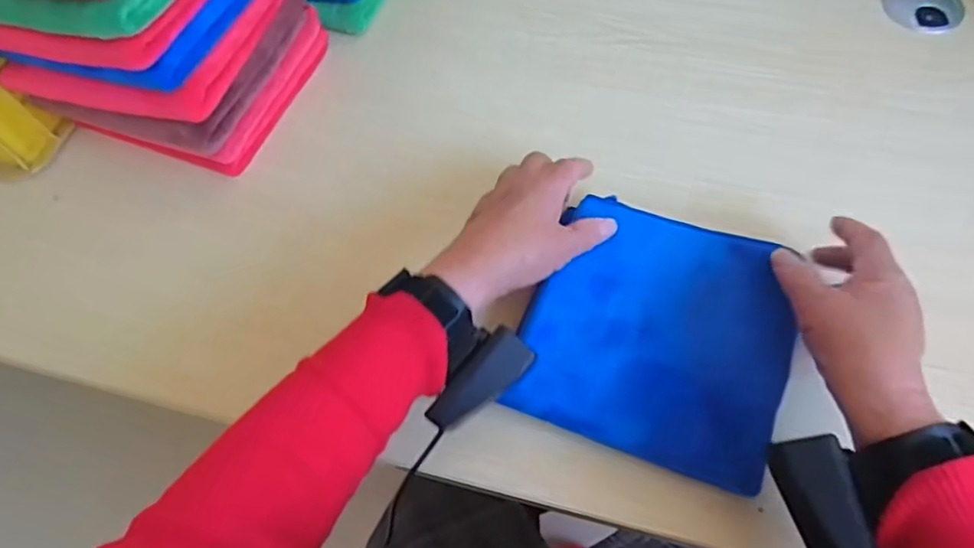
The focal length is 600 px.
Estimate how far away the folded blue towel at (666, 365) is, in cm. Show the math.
Edge pixels: (526, 306), (786, 384)
Actual size ~ 18.1 cm
Size in the image = sqrt((786 - 526)**2 + (384 - 306)**2) = 271 px
Depth = focal length * actual size / size in the image = 600 * 18.1 / 271 = 40.1 cm
